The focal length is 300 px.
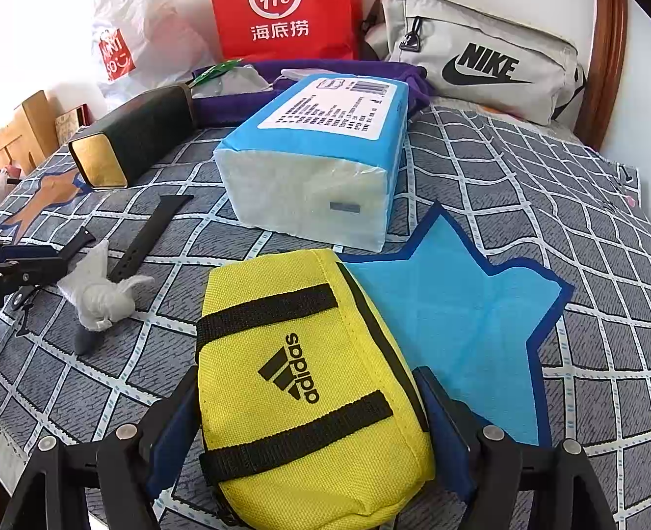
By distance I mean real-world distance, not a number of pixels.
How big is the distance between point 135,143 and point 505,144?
37.2 cm

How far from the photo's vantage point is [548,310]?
12.4 centimetres

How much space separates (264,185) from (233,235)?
4.0cm

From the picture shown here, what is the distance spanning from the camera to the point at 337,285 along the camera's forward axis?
0.382 feet

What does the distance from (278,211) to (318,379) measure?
0.10m

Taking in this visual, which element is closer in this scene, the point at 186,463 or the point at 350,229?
the point at 186,463

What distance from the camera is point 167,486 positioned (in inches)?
2.16

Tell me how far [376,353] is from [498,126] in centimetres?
35.7

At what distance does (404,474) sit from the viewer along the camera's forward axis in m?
0.07

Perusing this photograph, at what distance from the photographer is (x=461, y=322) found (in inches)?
4.95

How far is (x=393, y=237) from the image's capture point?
167 millimetres

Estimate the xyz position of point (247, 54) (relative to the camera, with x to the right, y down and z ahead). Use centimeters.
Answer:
(-12.4, -36.0, 41.0)

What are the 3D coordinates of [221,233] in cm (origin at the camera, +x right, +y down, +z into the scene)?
(-6.2, -2.0, 17.4)

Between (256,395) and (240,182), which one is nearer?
(256,395)

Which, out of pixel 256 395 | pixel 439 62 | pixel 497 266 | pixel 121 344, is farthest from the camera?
pixel 439 62

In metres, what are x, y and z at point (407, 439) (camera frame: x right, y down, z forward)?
(0.026, 0.052, 0.078)

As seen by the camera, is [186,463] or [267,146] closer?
[186,463]

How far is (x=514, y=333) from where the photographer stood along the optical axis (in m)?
0.12

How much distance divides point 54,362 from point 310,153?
181 mm

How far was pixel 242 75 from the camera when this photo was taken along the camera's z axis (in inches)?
13.10

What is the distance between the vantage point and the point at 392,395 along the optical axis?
3.49 inches

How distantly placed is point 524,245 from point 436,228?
5.6 centimetres

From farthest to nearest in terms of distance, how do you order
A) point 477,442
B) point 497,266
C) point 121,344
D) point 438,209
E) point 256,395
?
point 438,209
point 497,266
point 121,344
point 256,395
point 477,442
